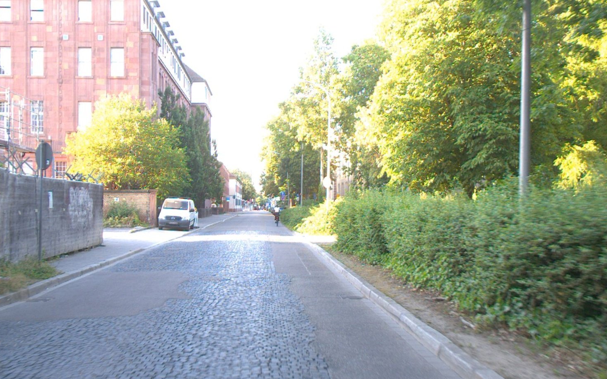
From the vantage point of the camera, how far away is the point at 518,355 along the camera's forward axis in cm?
697

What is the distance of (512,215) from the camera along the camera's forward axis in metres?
9.00

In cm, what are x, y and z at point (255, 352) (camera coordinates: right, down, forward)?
(-54, 175, 744)

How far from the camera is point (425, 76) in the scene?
27.5m

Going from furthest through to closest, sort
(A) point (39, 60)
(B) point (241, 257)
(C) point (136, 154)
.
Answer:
(A) point (39, 60) > (C) point (136, 154) > (B) point (241, 257)

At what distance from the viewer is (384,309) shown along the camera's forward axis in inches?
434

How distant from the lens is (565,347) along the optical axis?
21.9 ft

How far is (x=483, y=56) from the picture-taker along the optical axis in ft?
80.9

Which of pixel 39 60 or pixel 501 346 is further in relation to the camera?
pixel 39 60

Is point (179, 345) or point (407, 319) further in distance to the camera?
point (407, 319)

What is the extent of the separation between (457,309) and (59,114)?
163ft

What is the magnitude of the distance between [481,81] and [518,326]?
17.3 metres

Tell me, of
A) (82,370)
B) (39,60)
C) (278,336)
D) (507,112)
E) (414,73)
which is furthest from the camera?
(39,60)

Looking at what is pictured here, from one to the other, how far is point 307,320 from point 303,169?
187 feet

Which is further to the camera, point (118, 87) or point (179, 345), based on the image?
point (118, 87)

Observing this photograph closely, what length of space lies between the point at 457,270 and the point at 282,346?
400cm

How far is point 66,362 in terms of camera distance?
22.4ft

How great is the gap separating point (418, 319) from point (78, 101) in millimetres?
49621

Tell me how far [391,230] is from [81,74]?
44.2 m

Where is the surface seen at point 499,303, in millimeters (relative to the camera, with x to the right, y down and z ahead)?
(2515, 1390, 8619)

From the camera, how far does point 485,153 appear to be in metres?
23.4

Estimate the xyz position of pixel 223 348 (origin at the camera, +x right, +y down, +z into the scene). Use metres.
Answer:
(-0.94, 1.78, 7.77)

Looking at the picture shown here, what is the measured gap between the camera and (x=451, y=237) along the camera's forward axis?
426 inches
